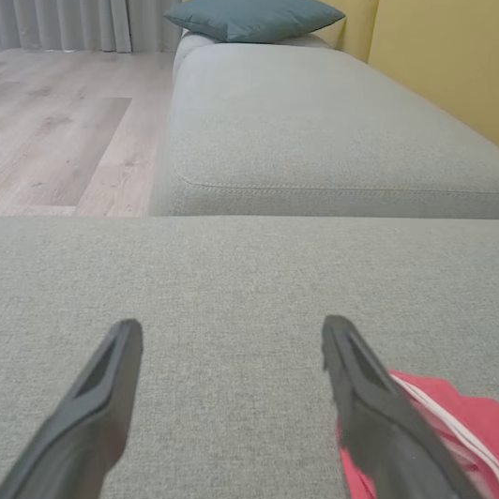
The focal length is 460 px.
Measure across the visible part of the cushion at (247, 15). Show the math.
Actual span ≈ 64.8 cm
Opposite edges: (164, 15), (343, 15)
Span in pixels = 343 - 164 = 179 px
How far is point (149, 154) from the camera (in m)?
1.608
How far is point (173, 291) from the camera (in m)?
0.318
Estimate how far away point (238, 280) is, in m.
0.329
